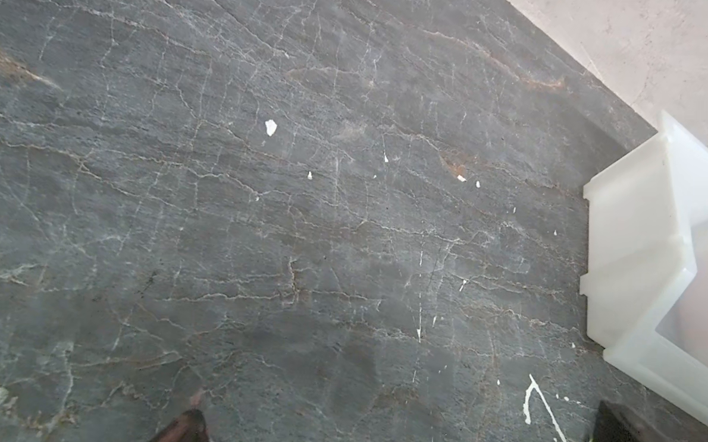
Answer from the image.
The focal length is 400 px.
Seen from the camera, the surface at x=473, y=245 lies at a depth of 25.0 centimetres.
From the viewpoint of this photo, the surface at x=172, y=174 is 20.0 centimetres away.
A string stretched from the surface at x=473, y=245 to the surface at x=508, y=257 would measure 2.8 centimetres.
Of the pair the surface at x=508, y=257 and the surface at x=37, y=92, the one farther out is the surface at x=508, y=257.
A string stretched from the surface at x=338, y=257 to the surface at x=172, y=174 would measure 8.6 centimetres.
